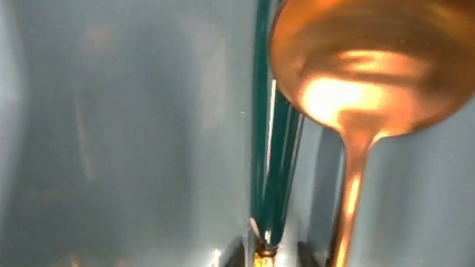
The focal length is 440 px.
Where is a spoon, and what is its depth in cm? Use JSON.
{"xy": [386, 36], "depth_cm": 8.9}
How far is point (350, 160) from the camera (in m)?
0.114
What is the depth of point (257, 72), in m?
0.111
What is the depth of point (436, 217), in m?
0.136
